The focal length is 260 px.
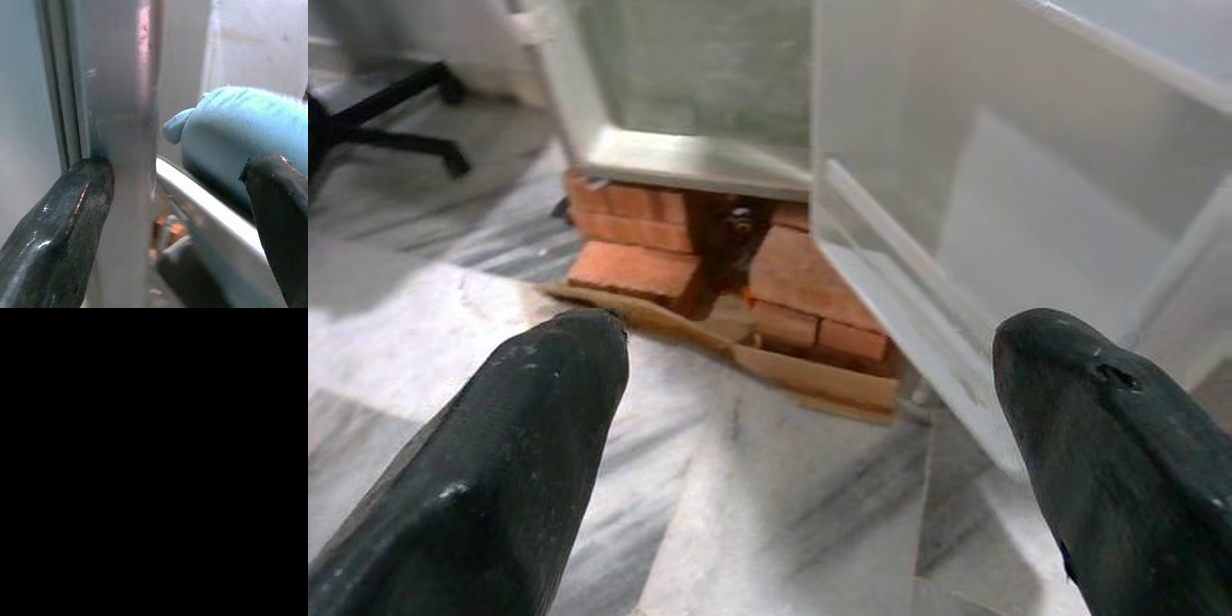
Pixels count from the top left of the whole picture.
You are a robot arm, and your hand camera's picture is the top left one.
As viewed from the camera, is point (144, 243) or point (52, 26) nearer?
point (52, 26)

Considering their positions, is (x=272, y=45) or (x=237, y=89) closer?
(x=237, y=89)

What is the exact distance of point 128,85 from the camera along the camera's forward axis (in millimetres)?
90

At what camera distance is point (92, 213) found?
0.242ft

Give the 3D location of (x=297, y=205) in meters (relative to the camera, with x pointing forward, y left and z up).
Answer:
(0.066, -0.037, -0.013)

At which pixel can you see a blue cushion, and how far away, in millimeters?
[274, 141], 190 millimeters

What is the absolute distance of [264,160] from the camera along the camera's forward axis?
0.090 m

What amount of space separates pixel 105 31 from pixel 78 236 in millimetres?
61

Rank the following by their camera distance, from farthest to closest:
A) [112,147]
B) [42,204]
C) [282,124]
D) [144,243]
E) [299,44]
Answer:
[299,44]
[282,124]
[144,243]
[112,147]
[42,204]

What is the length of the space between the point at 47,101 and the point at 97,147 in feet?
0.082

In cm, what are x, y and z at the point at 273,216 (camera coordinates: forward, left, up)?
(7.7, -3.6, -1.9)

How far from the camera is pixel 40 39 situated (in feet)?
0.279

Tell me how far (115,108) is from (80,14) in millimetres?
31

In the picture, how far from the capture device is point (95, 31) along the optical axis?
0.080 meters

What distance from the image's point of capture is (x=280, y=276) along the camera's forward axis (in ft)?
0.246

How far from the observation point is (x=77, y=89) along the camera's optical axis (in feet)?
0.288

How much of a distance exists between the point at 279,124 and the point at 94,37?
0.158 metres

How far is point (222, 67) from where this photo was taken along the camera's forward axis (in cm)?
77.9
